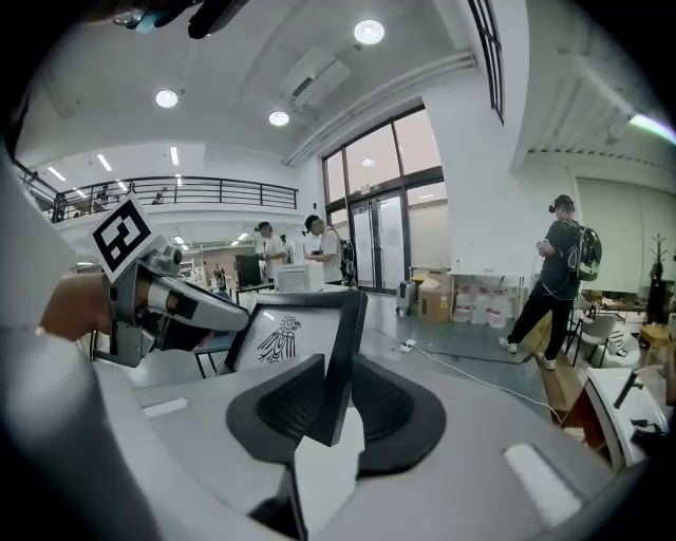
How far away from the viewer does the surface at (482, 262) sit? 212 cm
How far away from the viewer does the surface at (351, 155) sit? 403 cm
How far away from the viewer does the surface at (280, 147) sit? 465 cm
How far away from the viewer does the surface at (446, 310) sit? 208 cm
